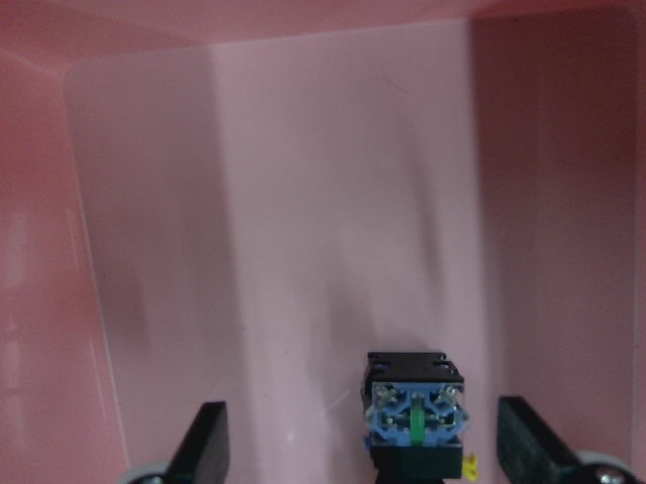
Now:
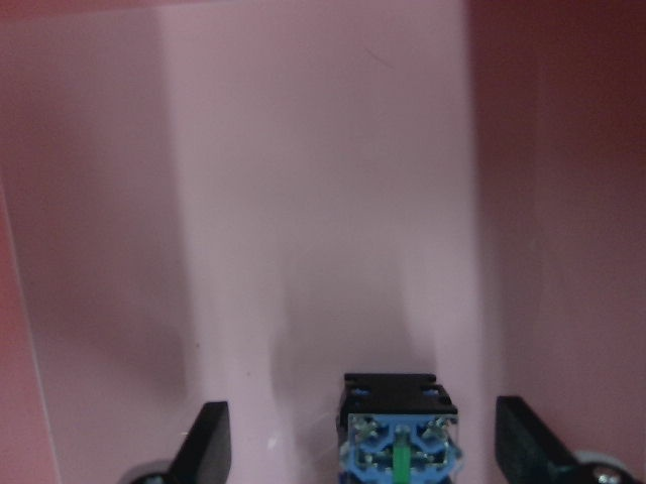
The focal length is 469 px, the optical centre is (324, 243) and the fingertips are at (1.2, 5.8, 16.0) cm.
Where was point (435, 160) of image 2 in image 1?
[444, 172]
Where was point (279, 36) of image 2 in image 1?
[311, 70]
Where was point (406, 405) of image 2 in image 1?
[420, 375]
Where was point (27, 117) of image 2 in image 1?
[102, 141]
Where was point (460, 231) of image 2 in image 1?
[466, 232]
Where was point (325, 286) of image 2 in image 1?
[351, 281]
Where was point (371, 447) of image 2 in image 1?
[392, 411]
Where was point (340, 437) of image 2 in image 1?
[365, 403]
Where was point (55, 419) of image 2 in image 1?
[121, 392]
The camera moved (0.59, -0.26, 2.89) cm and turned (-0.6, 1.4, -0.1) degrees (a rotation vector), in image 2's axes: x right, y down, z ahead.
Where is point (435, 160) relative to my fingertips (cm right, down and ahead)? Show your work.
Same point in image 1: (444, 172)
Lens distortion: small
Without the rotation = (444, 172) rotated by (0.6, -1.4, 0.1) degrees = (432, 168)
Shift in y = 168 - 160 = 8 px, too small to triangulate
Estimated depth ≈ 15.2 cm
Right of the camera = (x - centre x) * depth / focal length = (435 - 324) * 15.2 / 469 = 3.6 cm
Down from the camera = (y - centre y) * depth / focal length = (160 - 243) * 15.2 / 469 = -2.7 cm
Offset = (right, down, depth) - fingertips = (3.6, -2.7, 15.2) - (1.2, 5.8, 16.0) = (2.4, -8.5, -0.8) cm
Between the fingers? no
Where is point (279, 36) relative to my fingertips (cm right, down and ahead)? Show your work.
Same point in image 1: (311, 70)
Lens distortion: small
Without the rotation = (311, 70) rotated by (0.6, -1.4, 0.1) degrees = (300, 64)
Shift in y = 64 - 36 = 28 px
Pixels from centre = 64 - 243 = -179 px
Depth = (focal length * move down - pixels from centre * move ahead) / shift = (469 * (-0.26) - (-179) * 2.89) / 28 = (-121.94 - (-517.31)) / 28 = 395.37 / 28 = 14.1 cm
Right of the camera = (x - centre x) * depth / focal length = (279 - 324) * 14.1 / 469 = -1.4 cm
Down from the camera = (y - centre y) * depth / focal length = (36 - 243) * 14.1 / 469 = -6.2 cm
Offset = (right, down, depth) - fingertips = (-1.4, -6.2, 14.1) - (1.2, 5.8, 16.0) = (-2.6, -12.0, -1.9) cm
Between the fingers? no
